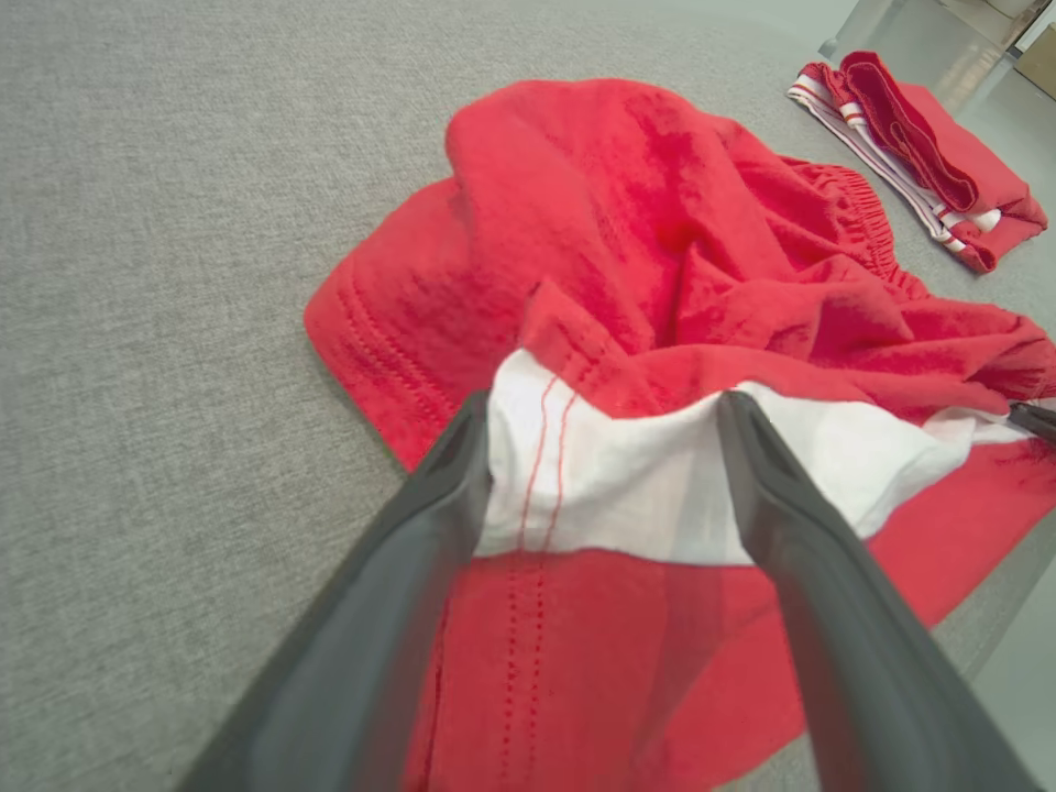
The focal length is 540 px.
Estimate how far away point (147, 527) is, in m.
0.112
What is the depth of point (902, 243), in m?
0.319
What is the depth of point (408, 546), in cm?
7.2
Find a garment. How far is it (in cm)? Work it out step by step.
Position in the image: (635, 256)
Edges: (627, 81), (777, 749)
Size in the image = √((777 − 627)² + (749 − 81)²) = 685 px
Actual size ≈ 22.3 cm
Depth = focal length × actual size / size in the image = 540 × 22.3 / 685 = 17.6 cm
